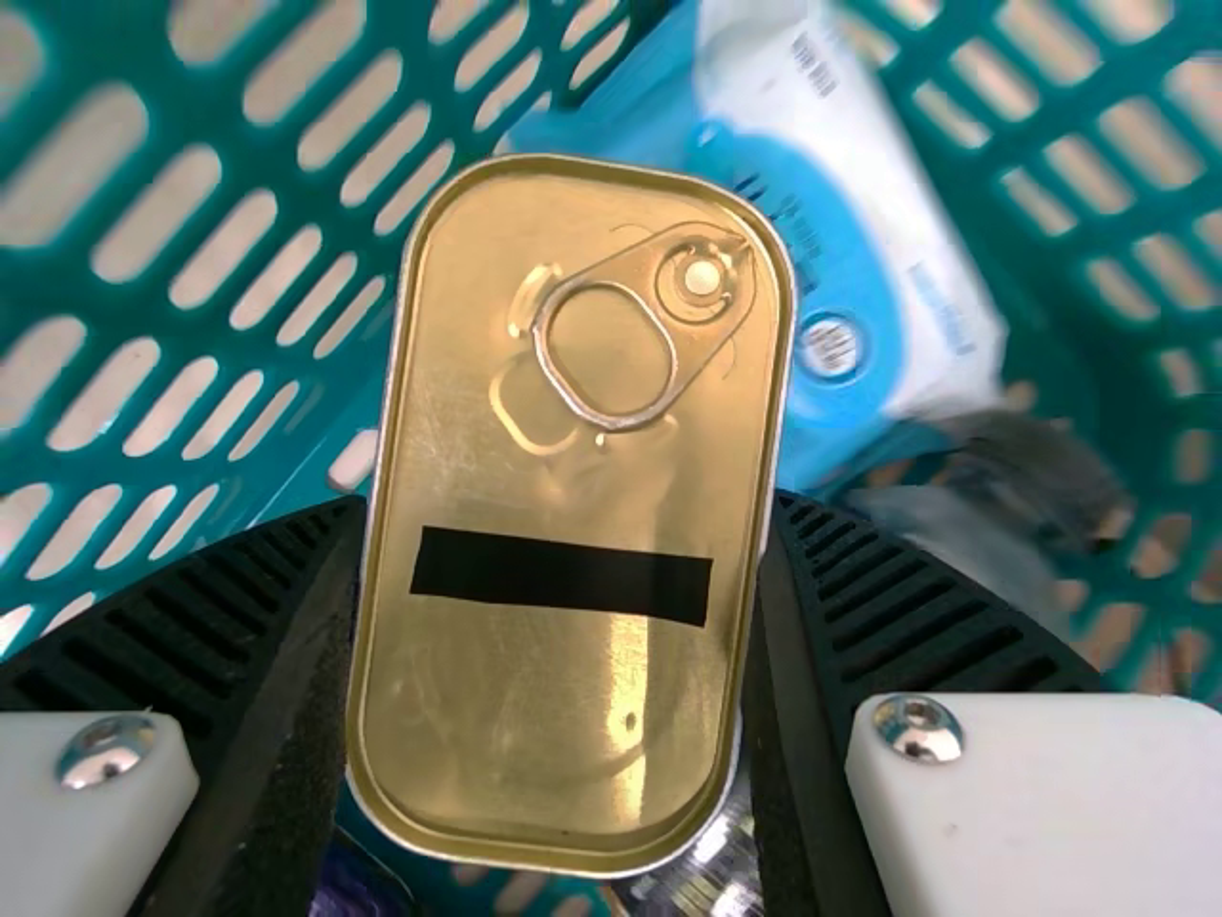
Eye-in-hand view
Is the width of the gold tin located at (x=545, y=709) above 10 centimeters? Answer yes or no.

No

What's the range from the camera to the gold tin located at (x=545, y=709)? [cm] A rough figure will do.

I'd estimate 11 centimeters.

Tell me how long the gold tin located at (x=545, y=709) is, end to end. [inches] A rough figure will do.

It measures roughly 4 inches.

